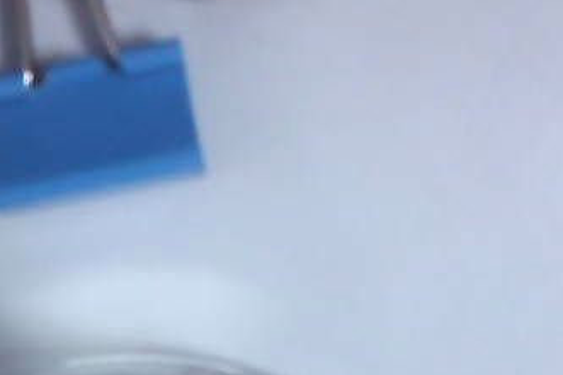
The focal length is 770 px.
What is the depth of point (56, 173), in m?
0.09
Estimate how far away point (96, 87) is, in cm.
8.6
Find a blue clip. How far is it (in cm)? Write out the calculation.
Position in the image: (99, 125)
Endpoints: (69, 60), (93, 187)
Size in the image = sqrt((93 - 69)^2 + (187 - 60)^2) = 129 px
Physical size: about 1.5 cm
Distance from the camera = focal length * physical size / size in the image = 770 * 1.5 / 129 = 9.0 cm
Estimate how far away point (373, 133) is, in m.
0.09
